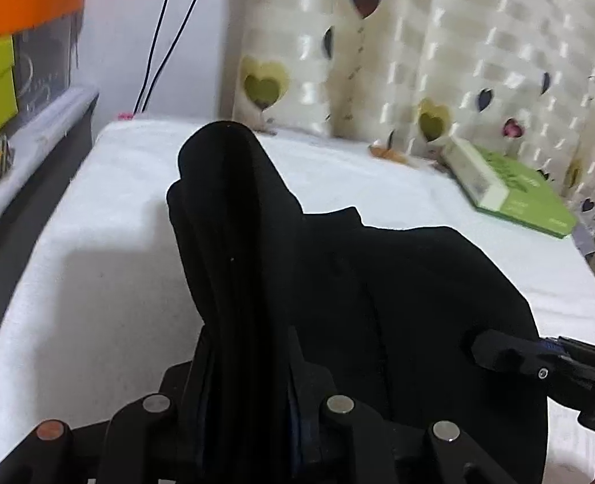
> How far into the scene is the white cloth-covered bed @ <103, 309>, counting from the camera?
About 7.8 in from the camera.
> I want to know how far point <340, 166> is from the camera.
I'd estimate 16.2 in.
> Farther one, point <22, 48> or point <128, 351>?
Point <22, 48>, by depth.
